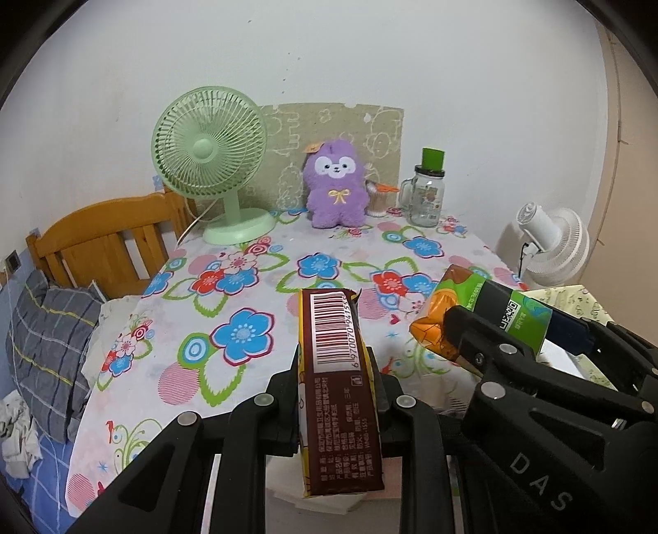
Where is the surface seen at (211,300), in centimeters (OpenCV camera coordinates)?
(-18.1, 2.1, 35.3)

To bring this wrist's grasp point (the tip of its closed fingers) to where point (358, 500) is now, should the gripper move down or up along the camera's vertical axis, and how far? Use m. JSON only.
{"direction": "down", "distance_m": 0.140}

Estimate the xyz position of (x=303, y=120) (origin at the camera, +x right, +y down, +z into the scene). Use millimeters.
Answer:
(-69, -405, 519)

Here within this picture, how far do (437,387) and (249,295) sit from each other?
0.284 metres

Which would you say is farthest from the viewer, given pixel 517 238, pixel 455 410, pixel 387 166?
pixel 517 238

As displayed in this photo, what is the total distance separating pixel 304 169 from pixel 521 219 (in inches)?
26.17

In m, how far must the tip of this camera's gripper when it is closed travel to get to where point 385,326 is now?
0.197

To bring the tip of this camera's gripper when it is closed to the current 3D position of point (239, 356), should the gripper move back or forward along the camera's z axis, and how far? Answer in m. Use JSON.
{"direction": "forward", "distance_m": 0.144}

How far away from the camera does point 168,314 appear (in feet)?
1.059

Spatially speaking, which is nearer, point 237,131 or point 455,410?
point 455,410

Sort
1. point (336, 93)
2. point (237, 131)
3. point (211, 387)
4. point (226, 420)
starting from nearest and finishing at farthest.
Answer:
point (226, 420)
point (211, 387)
point (237, 131)
point (336, 93)

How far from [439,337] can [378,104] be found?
62.0 cm

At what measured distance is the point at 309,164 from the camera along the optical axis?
530mm

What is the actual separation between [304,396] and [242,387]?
0.207 m

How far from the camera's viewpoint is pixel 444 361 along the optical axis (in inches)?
10.52

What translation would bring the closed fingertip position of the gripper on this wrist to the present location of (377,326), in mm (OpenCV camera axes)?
(58, 15, 185)

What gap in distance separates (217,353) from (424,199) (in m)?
0.513

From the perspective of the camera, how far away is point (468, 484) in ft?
0.153

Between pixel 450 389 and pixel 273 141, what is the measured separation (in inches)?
24.56

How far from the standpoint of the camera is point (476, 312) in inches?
4.44

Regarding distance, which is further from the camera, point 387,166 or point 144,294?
point 387,166

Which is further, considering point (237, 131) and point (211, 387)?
point (237, 131)

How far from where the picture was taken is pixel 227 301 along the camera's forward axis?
352mm

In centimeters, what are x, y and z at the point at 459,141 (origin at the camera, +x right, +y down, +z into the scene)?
(36.5, -41.5, 56.6)

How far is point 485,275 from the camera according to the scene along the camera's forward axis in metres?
0.409

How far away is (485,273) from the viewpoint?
0.414 metres

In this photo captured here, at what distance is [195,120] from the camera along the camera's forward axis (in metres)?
0.304
